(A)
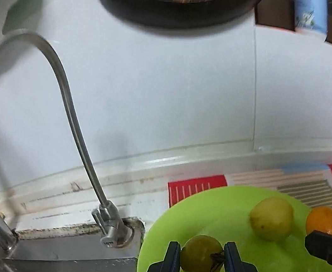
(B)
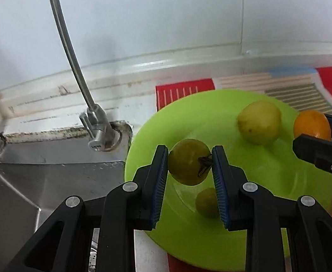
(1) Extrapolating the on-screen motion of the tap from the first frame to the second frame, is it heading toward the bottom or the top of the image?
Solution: The top
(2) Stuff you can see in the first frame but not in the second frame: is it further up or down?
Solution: Up
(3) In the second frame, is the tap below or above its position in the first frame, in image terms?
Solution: Above
